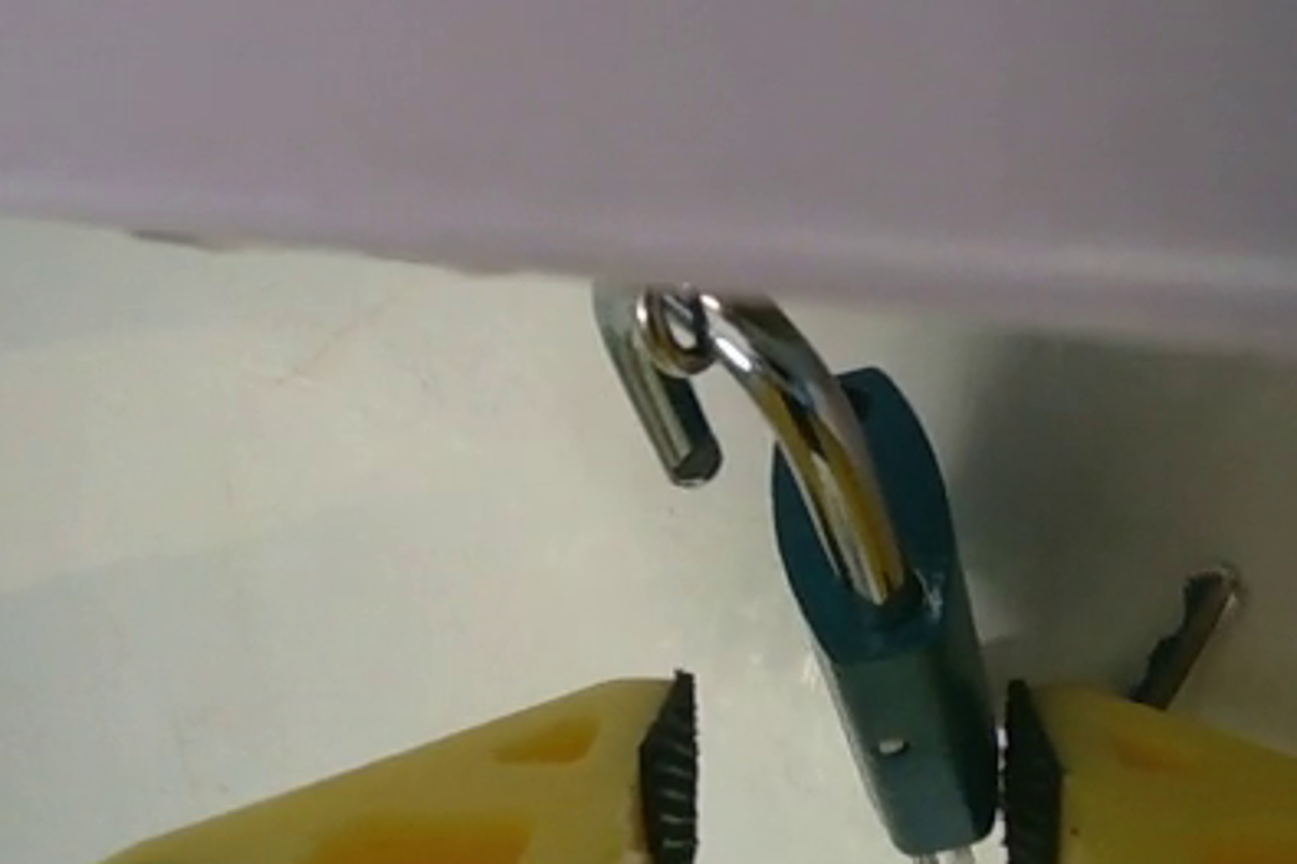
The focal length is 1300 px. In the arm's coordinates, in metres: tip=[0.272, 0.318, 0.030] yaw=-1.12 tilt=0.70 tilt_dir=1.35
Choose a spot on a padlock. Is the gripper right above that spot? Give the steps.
Padlock: pixel (891, 645)
Where the gripper would land: (852, 743)
Gap right in the picture ≈ 0.007 m
Gap up in the picture ≈ 0.011 m
Picture right, in the arm's axes = (cos(yaw), sin(yaw)) = (cos(-1.12), sin(-1.12)) = (0.436, -0.900)
Picture up, in the arm's axes = (-sin(yaw), cos(yaw)) = (0.900, 0.436)
Move = gap right * picture right + gap up * picture up = 0.007 * (0.436, -0.900) + 0.011 * (0.900, 0.436) = (0.013, -0.002) m
Target = tip + move = (0.272, 0.318) + (0.013, -0.002) = (0.285, 0.316) m
Distance to move = sqrt(0.013^2 + (-0.002)^2) = 0.013 m
Lined up (within 0.02 m)? 0.013 < 0.02, so yes
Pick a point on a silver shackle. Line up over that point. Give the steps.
Silver shackle: pixel (815, 432)
Where the gripper would land: (852, 743)
Gap right in the picture ≈ 0.007 m (measured parallel to the ground, though from here the point appears left of the landing spot)
Gap up in the picture ≈ 0.026 m
Picture right, in the arm's axes = (cos(yaw), sin(yaw)) = (cos(-1.12), sin(-1.12)) = (0.436, -0.900)
Picture up, in the arm's axes = (-sin(yaw), cos(yaw)) = (0.900, 0.436)
Move = gap right * picture right + gap up * picture up = 0.007 * (0.436, -0.900) + 0.026 * (0.900, 0.436) = (0.026, 0.005) m
Target = tip + move = (0.272, 0.318) + (0.026, 0.005) = (0.298, 0.323) m
Distance to move = sqrt(0.026^2 + 0.005^2) = 0.026 m
Lined up to begin with (within 0.02 m)? 0.026 >= 0.02, so no
